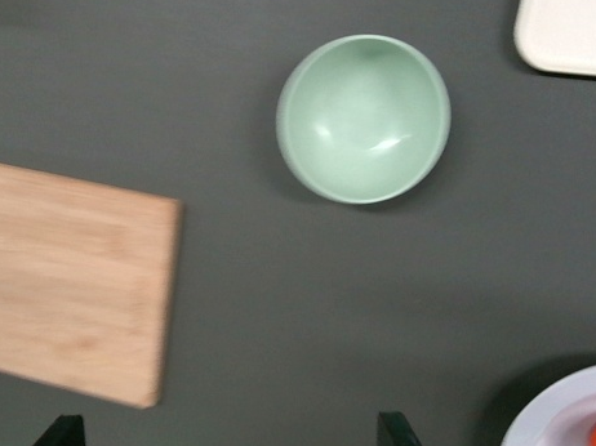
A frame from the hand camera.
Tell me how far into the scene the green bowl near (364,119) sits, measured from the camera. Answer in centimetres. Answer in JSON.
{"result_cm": 46.3}
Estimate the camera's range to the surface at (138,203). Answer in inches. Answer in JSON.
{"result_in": 19.5}
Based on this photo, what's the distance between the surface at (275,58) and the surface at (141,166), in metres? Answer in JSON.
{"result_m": 0.169}
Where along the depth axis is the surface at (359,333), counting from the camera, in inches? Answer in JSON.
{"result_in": 20.0}
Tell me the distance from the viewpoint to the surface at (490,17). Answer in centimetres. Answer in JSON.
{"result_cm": 44.6}
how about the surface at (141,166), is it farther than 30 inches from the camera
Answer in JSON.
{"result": false}
